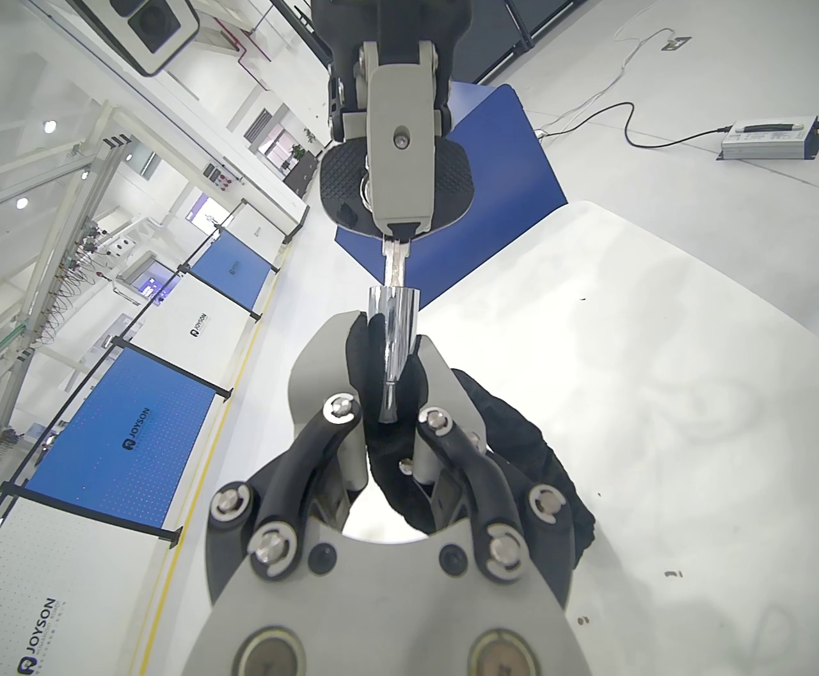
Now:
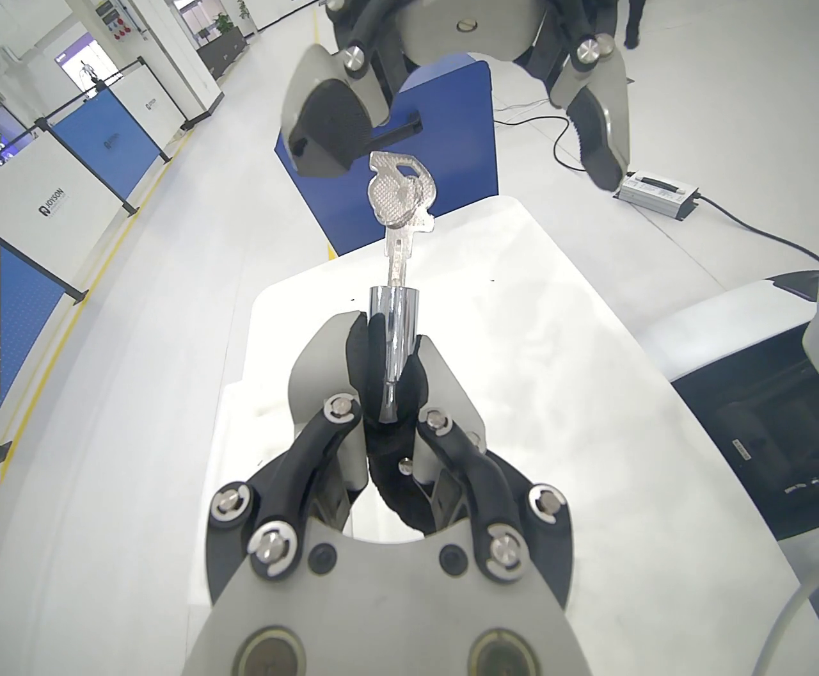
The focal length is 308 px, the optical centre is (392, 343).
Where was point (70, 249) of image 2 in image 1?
[217, 358]
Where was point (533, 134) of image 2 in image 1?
[596, 130]
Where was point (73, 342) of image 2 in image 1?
[225, 433]
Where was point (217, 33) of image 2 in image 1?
[295, 161]
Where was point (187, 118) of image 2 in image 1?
[285, 234]
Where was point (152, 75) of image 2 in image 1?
[254, 210]
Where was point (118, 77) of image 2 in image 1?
[230, 218]
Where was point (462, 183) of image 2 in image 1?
[522, 206]
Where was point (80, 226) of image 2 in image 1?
[221, 338]
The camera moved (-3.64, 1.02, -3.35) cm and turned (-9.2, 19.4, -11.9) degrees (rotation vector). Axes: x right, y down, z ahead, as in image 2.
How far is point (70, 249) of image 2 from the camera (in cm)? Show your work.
Same point in image 1: (217, 358)
Lens distortion: too large to triangulate
Depth by eye ≈ 264.4 cm
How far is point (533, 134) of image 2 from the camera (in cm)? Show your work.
Same point in image 1: (596, 130)
Lens distortion: too large to triangulate
Depth by eye ≈ 176.1 cm
